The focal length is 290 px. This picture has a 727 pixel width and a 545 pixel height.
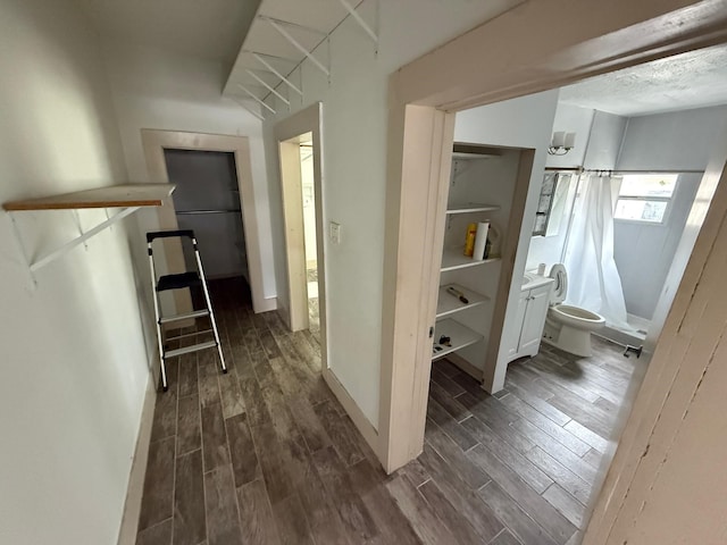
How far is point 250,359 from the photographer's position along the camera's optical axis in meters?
2.60

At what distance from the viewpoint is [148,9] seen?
1798 mm

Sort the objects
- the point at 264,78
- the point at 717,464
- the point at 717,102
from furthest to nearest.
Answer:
1. the point at 717,102
2. the point at 264,78
3. the point at 717,464

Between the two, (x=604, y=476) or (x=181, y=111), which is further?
(x=181, y=111)

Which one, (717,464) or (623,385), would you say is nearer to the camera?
(717,464)

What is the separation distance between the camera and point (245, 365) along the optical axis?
2527 mm

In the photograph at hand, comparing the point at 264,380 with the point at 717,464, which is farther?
the point at 264,380

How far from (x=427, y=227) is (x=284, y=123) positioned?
166cm

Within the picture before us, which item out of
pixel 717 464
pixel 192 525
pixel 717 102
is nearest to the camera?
pixel 717 464

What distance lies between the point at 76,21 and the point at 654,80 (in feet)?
12.5

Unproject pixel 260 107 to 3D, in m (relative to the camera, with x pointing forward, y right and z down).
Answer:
(2.86, -1.02, -1.64)

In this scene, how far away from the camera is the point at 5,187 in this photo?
0.83m

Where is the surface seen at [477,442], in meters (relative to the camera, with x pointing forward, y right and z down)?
(1.84, 0.73, 1.08)

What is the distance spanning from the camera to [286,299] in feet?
10.1

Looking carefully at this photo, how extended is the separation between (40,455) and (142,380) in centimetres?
133

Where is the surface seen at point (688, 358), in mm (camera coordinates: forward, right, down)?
(439, 495, 130)

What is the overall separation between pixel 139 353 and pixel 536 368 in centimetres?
318

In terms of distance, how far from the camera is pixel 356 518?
141 centimetres

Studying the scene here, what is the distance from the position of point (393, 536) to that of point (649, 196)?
4340 mm

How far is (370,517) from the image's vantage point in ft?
4.65

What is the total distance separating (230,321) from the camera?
324cm

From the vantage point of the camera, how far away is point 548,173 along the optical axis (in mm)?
2885

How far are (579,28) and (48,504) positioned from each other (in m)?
1.77
